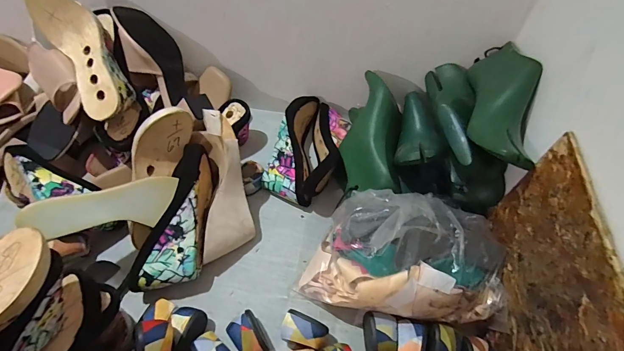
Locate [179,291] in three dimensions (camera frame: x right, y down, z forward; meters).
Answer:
(-0.200, 0.176, 0.499)

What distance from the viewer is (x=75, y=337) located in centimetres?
35.8

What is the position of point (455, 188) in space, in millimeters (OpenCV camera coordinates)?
(220, 19, 505)

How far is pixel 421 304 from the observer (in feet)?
1.370

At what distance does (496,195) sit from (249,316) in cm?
40.3

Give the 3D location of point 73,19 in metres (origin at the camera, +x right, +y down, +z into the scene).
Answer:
(-0.373, -0.244, 0.516)

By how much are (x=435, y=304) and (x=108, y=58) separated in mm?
596

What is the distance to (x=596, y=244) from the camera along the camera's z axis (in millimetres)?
294

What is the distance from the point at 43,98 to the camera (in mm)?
612

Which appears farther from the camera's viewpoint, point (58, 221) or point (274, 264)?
point (274, 264)

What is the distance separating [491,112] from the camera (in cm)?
43.8

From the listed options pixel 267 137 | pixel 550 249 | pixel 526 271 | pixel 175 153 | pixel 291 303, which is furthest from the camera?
pixel 267 137

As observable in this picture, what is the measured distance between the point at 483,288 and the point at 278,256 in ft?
0.987

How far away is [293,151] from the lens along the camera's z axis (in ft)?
1.946

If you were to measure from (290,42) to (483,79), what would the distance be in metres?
0.384

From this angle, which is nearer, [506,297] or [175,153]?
[506,297]

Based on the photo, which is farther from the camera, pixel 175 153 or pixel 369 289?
pixel 175 153

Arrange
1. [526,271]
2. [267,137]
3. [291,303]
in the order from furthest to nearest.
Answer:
[267,137]
[291,303]
[526,271]

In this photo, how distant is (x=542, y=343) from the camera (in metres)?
0.345

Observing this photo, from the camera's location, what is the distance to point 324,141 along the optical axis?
2.062ft

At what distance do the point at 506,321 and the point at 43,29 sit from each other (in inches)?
31.07

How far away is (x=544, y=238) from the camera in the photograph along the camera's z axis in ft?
1.207

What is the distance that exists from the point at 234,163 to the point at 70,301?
26.8 centimetres
